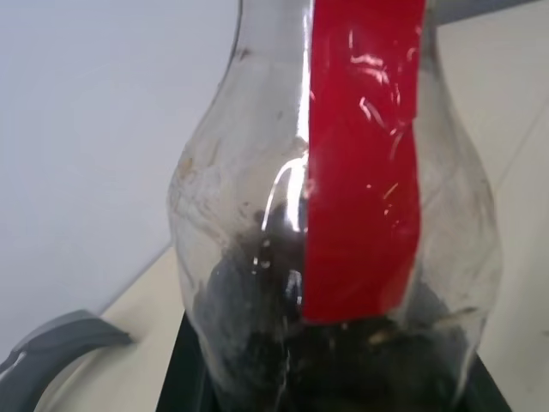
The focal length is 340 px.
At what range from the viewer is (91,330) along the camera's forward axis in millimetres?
384

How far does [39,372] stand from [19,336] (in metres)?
0.10

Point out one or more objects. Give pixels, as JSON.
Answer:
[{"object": "red strip", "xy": [365, 163]}]

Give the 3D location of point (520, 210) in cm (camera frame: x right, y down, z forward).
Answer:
(20.6, 0.3, 28.1)

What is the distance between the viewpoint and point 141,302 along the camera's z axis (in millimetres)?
452

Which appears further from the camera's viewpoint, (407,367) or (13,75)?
(13,75)

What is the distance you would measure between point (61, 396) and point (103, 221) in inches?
8.72

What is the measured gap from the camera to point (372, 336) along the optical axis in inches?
2.47

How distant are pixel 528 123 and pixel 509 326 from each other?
9.22 inches

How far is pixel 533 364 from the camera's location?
0.20 meters

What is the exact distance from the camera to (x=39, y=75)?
414 millimetres

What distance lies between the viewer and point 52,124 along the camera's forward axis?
429 millimetres

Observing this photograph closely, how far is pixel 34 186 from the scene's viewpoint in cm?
42.4

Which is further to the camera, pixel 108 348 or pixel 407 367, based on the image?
pixel 108 348

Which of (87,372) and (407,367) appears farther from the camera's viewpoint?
(87,372)

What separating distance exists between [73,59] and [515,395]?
1.833ft

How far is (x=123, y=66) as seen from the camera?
1.545 feet

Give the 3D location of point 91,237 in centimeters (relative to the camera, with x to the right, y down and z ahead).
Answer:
(-26.1, 4.3, 47.2)
